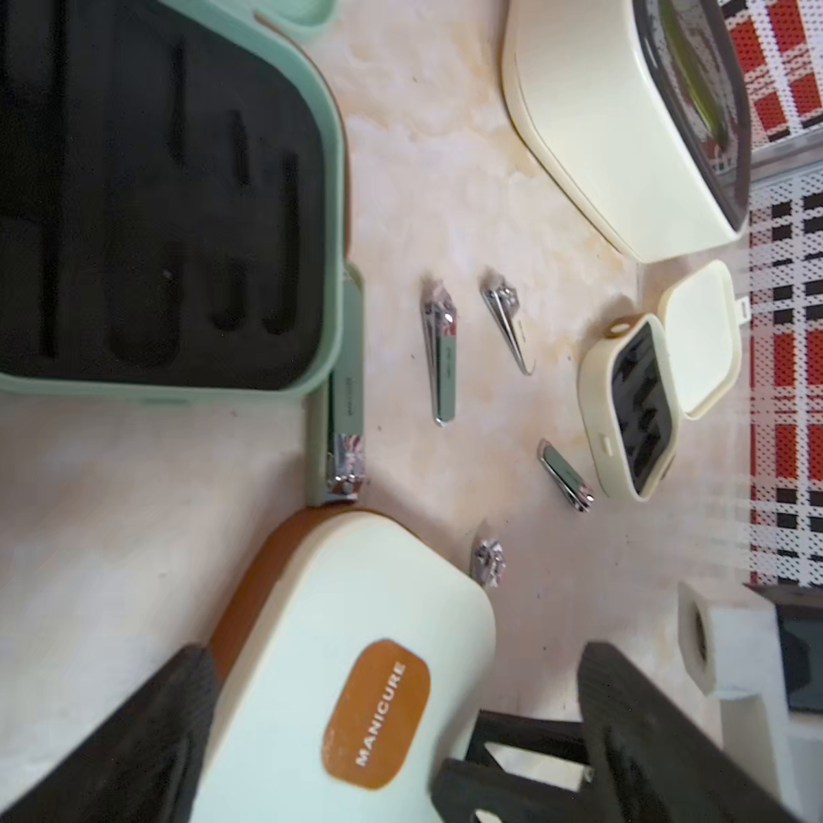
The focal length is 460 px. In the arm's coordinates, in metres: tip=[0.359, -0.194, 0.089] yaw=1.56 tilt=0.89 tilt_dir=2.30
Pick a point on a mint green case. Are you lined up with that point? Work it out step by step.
Mint green case: pixel (262, 41)
Where the gripper would land if lowered straight down: (257, 598)
Gap right in the image ≈ -0.007 m
Gap up in the image ≈ 0.158 m
Image right, in the arm's axes = (cos(yaw), sin(yaw)) = (cos(1.56), sin(1.56)) = (0.011, 1.000)
Image up, in the arm's axes = (-sin(yaw), cos(yaw)) = (-1.000, 0.011)
Move = gap right * image right + gap up * image up = -0.007 * (0.011, 1.000) + 0.158 * (-1.000, 0.011) = (-0.158, -0.005) m
New position = tip + move = (0.359, -0.194) + (-0.158, -0.005) = (0.201, -0.199) m
Distance to move = sqrt((-0.158)^2 + (-0.005)^2) = 0.158 m
Lined up (within 0.02 m)? 0.158 >= 0.02, so no
